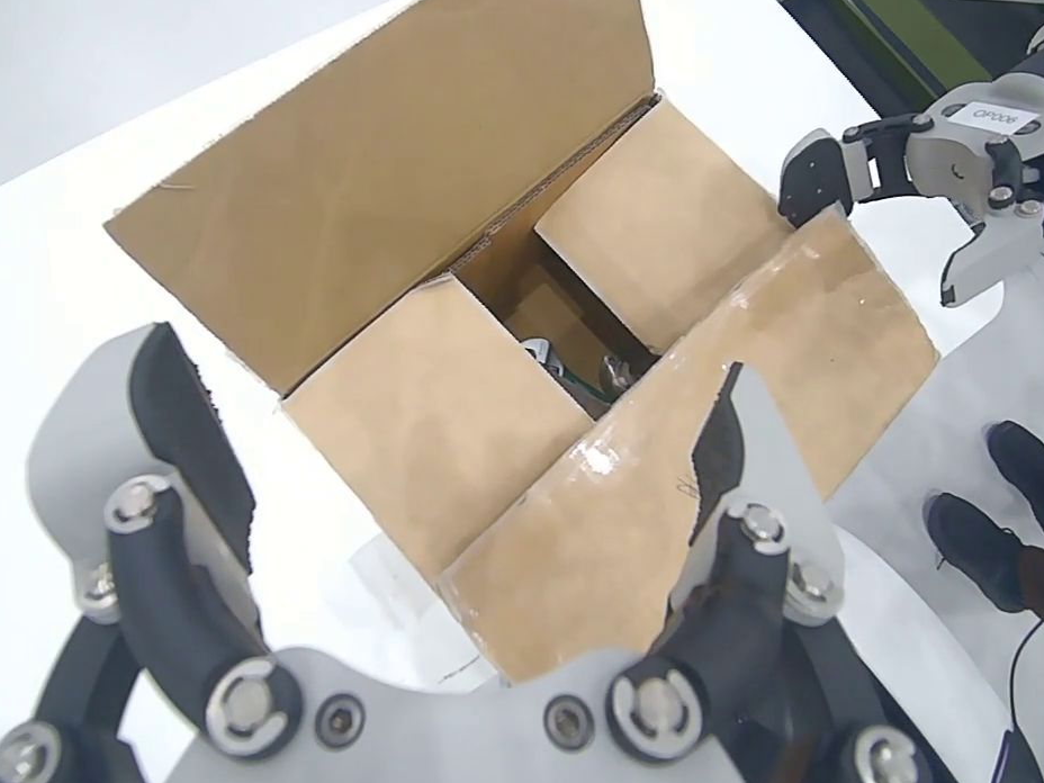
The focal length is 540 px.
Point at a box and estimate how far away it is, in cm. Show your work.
Position in the image: (482, 178)
Edges: (332, 464), (737, 168)
Apparent span = √((737 - 332)² + (464 - 168)²) = 502 px
Real span ≈ 30.8 cm
Distance from the camera = focal length × real span / apparent span = 540 × 30.8 / 502 = 33.1 cm
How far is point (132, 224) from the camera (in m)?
0.22
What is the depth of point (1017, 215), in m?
0.23
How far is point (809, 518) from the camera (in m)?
0.09
